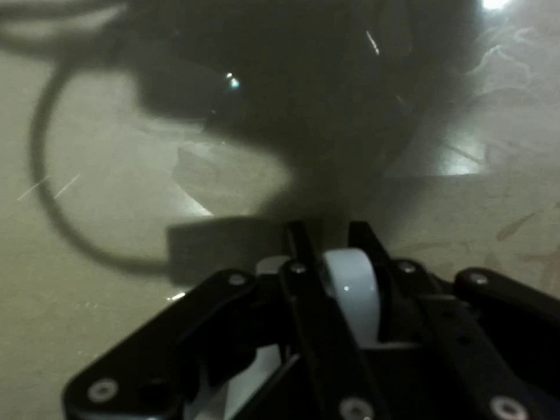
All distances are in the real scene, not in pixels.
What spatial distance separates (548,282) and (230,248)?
0.478ft

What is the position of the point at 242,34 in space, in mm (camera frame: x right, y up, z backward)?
(-13, 62, -151)

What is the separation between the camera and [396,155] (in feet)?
0.57

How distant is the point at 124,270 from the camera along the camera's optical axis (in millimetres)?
178

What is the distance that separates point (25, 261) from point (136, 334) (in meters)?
0.11

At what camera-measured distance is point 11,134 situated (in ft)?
0.50

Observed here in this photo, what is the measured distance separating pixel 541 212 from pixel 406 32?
97mm

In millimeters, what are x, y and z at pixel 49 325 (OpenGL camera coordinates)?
(-102, -52, -184)

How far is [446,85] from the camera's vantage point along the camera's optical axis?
16.6 cm

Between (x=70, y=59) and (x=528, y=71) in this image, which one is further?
(x=528, y=71)

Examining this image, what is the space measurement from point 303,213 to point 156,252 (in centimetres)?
6.4

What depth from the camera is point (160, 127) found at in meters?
0.16

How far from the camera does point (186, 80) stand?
154mm

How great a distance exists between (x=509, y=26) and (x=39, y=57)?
16.8 centimetres

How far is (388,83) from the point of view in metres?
0.16

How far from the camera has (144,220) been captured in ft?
0.56

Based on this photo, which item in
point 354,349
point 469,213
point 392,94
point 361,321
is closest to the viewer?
point 354,349

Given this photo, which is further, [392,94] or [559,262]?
[559,262]

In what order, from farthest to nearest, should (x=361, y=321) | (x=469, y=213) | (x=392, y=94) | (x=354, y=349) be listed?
(x=469, y=213) > (x=392, y=94) > (x=361, y=321) > (x=354, y=349)

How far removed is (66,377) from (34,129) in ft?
0.38

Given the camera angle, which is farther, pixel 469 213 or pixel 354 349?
pixel 469 213

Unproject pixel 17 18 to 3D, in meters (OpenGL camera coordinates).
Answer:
(-0.089, 0.065, -0.141)

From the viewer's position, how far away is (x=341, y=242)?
185 mm
